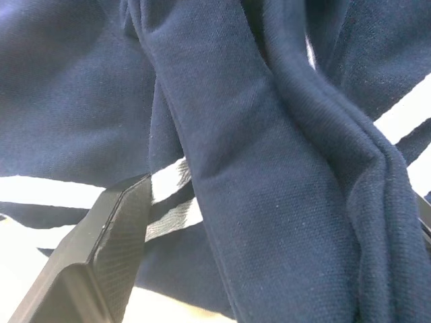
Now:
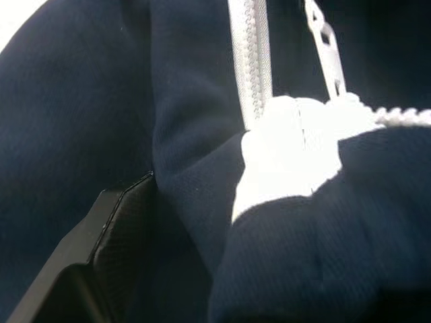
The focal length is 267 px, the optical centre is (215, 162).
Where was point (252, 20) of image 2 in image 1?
out of view
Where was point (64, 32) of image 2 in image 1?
out of view
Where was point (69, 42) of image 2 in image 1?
out of view
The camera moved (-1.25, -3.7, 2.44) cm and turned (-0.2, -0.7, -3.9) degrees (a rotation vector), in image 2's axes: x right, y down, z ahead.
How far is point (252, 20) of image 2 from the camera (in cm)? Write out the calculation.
Match in image 1: out of view, so can't triangulate
Estimated depth: about 10.0 cm
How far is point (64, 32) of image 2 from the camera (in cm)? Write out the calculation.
Match in image 1: out of view, so can't triangulate
Estimated depth: about 9.3 cm
